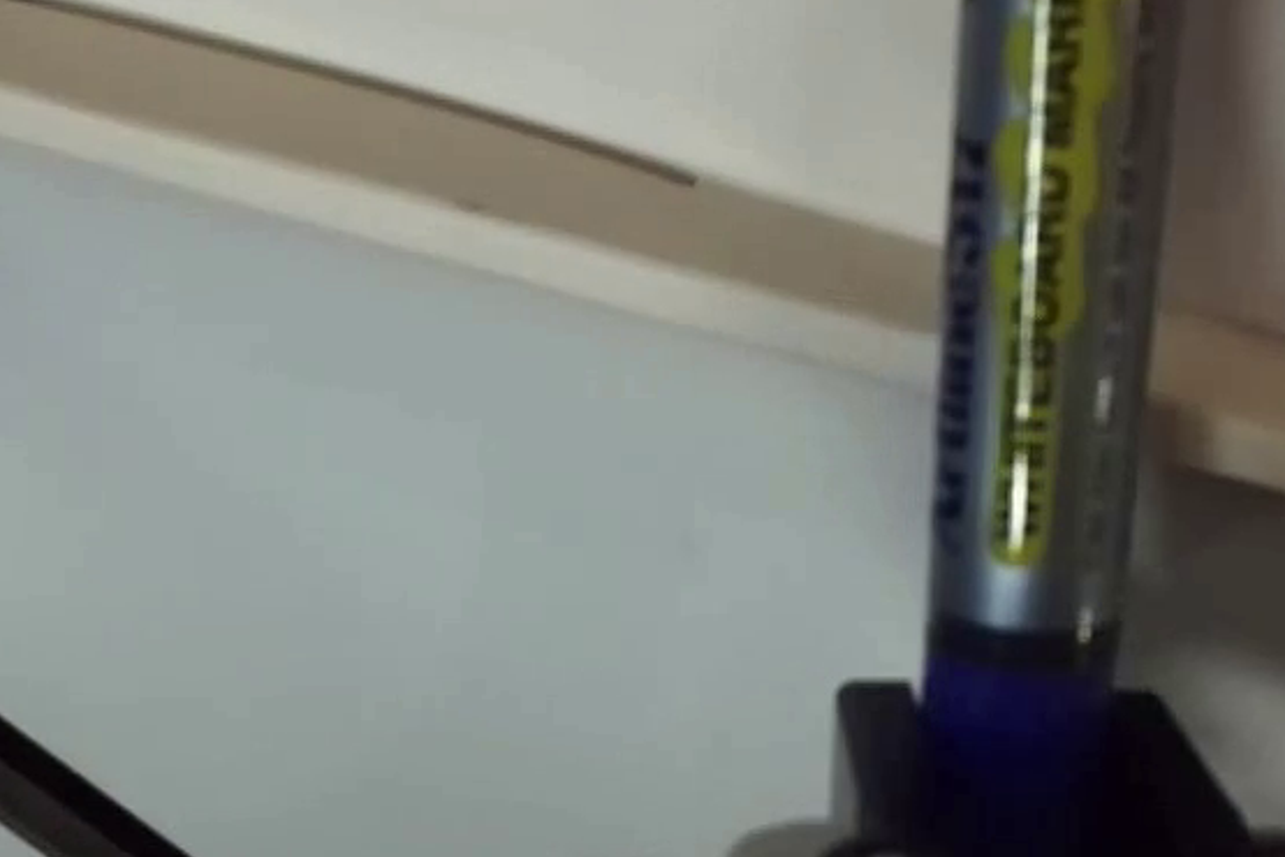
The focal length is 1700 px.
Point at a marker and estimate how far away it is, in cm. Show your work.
Pixel: (999, 709)
Edge pixels: (942, 369), (1143, 381)
Apparent span = sqrt((1143 - 942)**2 + (381 - 369)**2) = 201 px
Actual span ~ 1.7 cm
Depth = focal length * actual span / apparent span = 1700 * 1.7 / 201 = 14.4 cm
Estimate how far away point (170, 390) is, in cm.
21.7
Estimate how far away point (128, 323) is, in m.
0.212
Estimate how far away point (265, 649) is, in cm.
23.7
